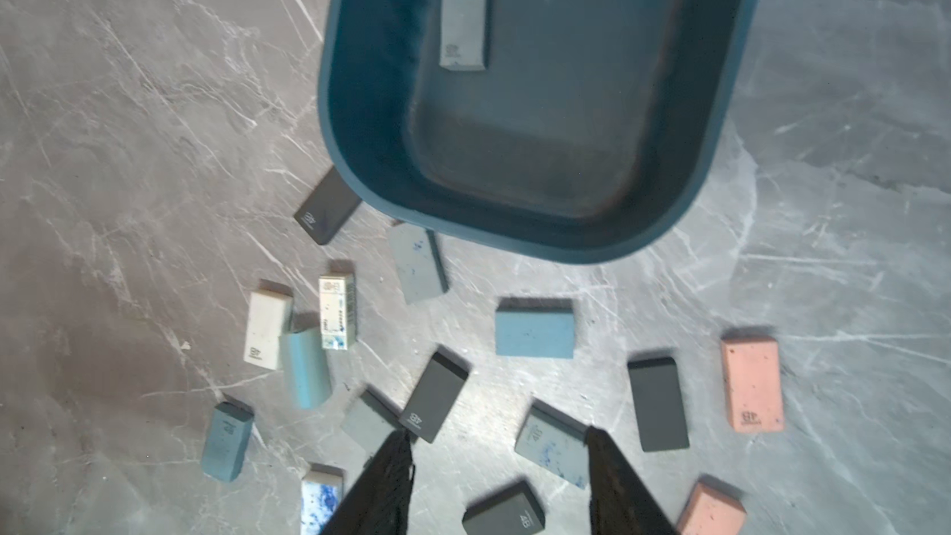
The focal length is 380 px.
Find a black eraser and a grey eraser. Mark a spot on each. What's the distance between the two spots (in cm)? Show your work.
Black eraser: at (504, 519), depth ≈ 22.7 cm
Grey eraser: at (464, 19), depth ≈ 20.8 cm
Offset in the image plane ≈ 26.6 cm
Depth offset = 22.7 - 20.8 = 1.9 cm
Distance = sqrt(offset in the image plane^2 + depth offset^2) = sqrt(26.6^2 + 1.9^2) = 26.7 cm
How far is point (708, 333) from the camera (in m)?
0.211
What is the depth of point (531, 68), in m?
0.212
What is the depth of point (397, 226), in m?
0.225
